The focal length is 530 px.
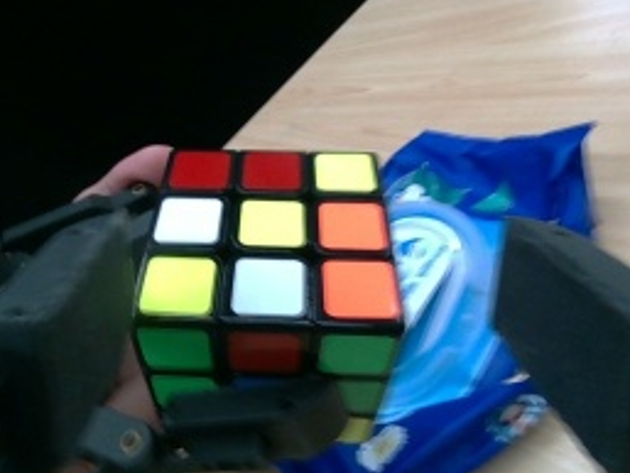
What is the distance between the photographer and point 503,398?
7.67 inches

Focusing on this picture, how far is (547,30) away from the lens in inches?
15.35

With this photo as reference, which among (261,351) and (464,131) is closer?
(261,351)

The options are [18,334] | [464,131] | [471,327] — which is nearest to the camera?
[18,334]

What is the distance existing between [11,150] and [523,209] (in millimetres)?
866

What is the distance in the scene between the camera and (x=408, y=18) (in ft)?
1.70

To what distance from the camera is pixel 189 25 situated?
1058 mm

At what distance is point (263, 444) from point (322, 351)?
2.5 cm

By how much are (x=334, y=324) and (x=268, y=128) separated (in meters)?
0.41

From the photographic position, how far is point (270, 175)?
0.448 ft

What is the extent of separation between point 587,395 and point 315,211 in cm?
7.2

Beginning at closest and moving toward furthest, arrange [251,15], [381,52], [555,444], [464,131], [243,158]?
[243,158]
[555,444]
[464,131]
[381,52]
[251,15]

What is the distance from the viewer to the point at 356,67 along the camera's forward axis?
1.641 ft

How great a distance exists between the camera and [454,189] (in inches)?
11.60

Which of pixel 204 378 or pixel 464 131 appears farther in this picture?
pixel 464 131

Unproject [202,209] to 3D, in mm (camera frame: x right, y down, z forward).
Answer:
(-28, -7, 128)

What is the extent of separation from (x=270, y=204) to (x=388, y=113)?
1.003ft

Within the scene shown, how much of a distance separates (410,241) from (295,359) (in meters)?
0.15

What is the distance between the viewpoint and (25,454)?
62mm

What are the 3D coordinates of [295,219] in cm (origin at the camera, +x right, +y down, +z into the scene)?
(-0.5, -0.4, 12.7)

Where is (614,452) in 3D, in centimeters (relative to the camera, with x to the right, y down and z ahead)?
(3.6, 2.6, 6.9)

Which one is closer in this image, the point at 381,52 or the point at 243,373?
the point at 243,373

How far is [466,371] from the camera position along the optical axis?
0.22 meters
